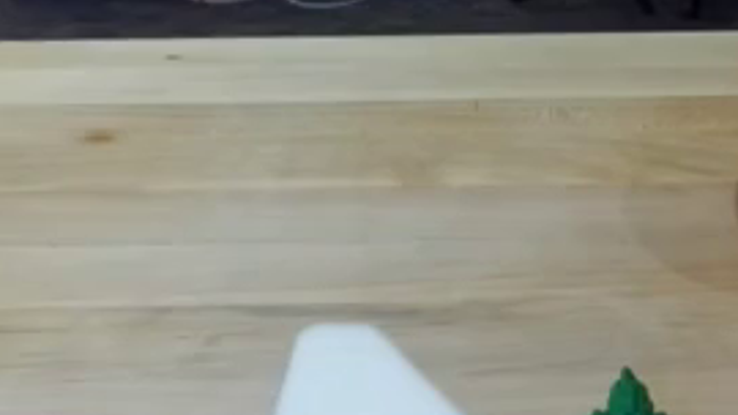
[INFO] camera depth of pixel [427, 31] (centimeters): 271.5
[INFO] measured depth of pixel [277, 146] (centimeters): 57.1
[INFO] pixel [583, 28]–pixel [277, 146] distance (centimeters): 220.2
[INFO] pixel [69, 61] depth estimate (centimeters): 68.4
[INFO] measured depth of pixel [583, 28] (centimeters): 263.4
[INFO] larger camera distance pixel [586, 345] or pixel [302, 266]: pixel [302, 266]
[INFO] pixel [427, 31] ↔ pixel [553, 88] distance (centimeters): 216.0
